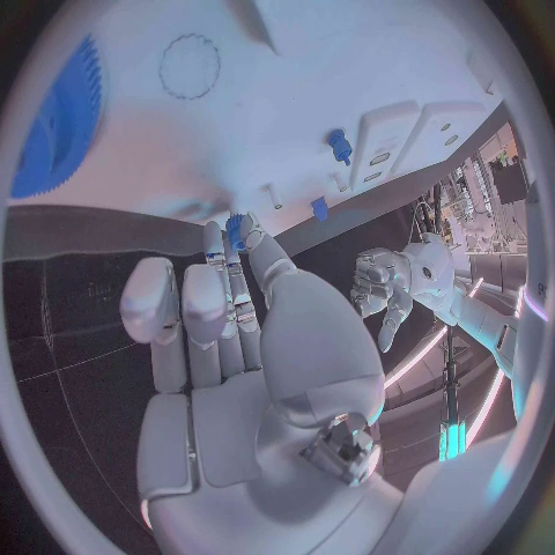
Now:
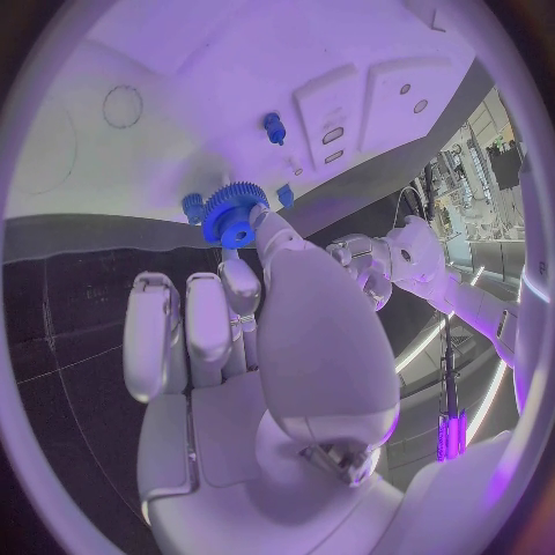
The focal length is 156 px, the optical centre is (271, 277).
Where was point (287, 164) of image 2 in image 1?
[330, 179]
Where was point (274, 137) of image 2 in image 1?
[341, 155]
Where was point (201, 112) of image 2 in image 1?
[278, 111]
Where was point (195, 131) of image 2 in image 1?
[264, 131]
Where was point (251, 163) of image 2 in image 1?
[301, 175]
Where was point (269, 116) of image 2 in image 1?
[336, 132]
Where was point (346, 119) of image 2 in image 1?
[395, 147]
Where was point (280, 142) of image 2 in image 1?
[346, 161]
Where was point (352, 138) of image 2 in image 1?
[391, 162]
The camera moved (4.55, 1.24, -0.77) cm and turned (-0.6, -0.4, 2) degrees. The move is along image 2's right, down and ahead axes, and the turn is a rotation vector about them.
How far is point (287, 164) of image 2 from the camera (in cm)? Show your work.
Match in image 1: (330, 179)
Lens distortion: too large to triangulate
Depth ≈ 16.2 cm
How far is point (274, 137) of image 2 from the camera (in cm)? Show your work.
Match in image 1: (341, 155)
Lens distortion: too large to triangulate
Depth ≈ 9.9 cm
